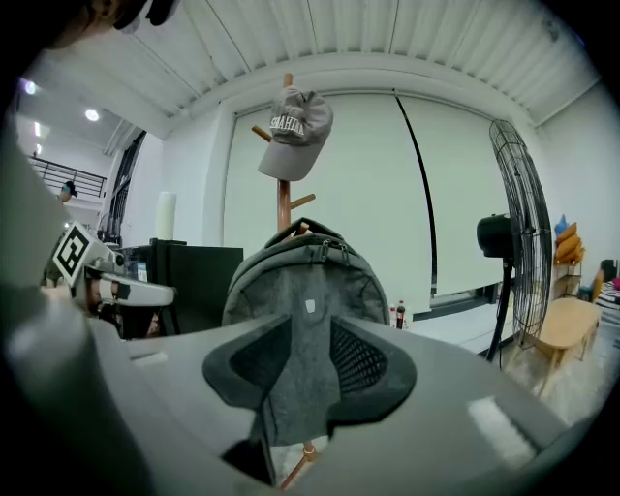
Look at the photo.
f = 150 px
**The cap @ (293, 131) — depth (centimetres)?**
24.9 centimetres

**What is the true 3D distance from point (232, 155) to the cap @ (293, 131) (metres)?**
1.435 metres

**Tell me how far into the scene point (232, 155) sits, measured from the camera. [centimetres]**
125.1 centimetres

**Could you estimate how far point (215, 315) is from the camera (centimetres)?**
40.6 centimetres

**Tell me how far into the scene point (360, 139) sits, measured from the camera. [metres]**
1.027 metres

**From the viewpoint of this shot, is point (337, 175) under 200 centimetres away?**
yes

